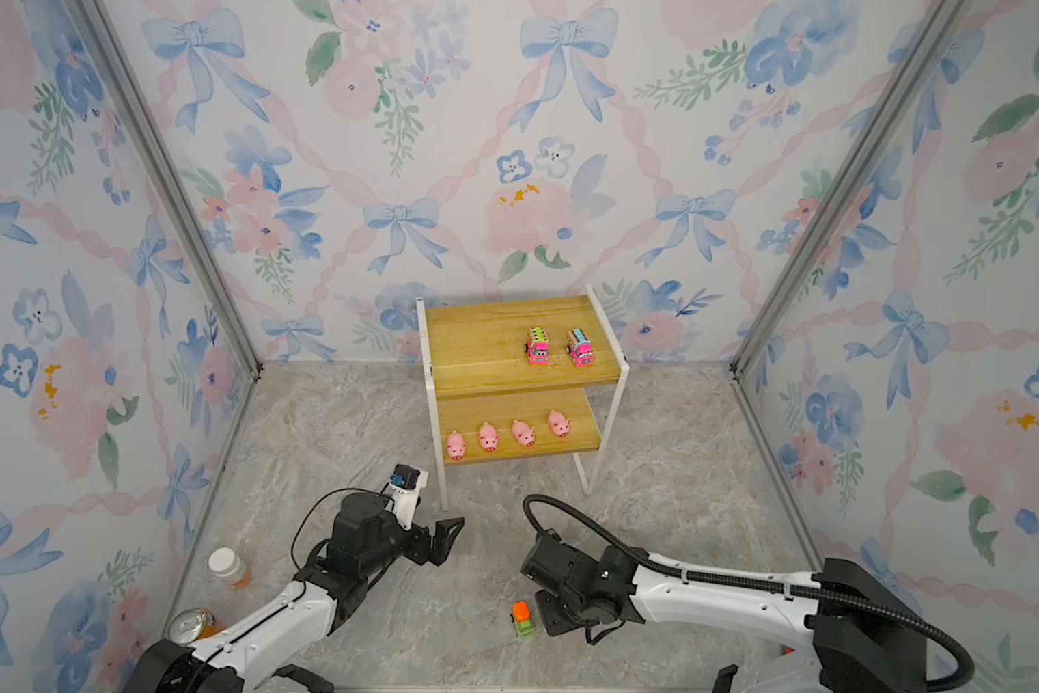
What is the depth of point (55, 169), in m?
0.666
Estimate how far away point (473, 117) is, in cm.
84.4
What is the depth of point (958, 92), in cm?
72.3
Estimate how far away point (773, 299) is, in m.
1.087
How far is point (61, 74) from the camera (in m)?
0.682
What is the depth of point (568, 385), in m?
0.754
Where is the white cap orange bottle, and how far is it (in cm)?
(223, 562), 83.8 cm
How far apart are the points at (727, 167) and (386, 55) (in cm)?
60.5
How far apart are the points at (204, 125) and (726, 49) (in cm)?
83.2
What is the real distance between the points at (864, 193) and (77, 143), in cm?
123.8
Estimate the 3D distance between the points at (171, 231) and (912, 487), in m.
1.315
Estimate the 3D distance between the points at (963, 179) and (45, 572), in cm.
132.8
